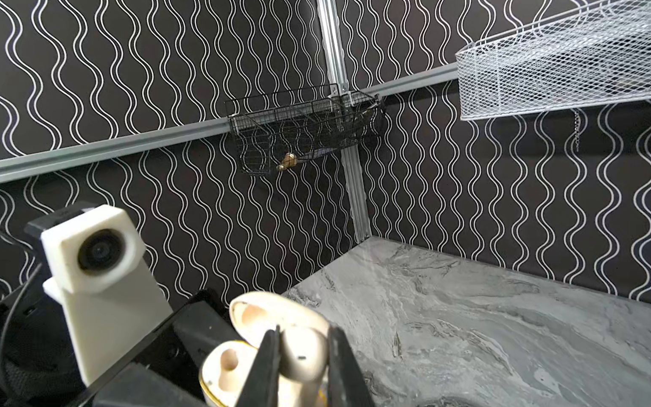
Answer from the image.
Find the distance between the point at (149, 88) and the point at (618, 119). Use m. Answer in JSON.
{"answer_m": 0.796}
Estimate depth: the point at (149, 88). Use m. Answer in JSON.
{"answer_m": 0.502}
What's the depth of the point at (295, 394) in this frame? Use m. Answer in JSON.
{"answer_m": 0.097}
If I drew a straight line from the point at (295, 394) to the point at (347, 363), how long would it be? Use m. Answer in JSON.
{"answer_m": 0.031}
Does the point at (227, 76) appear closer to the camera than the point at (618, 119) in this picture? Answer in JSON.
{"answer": false}
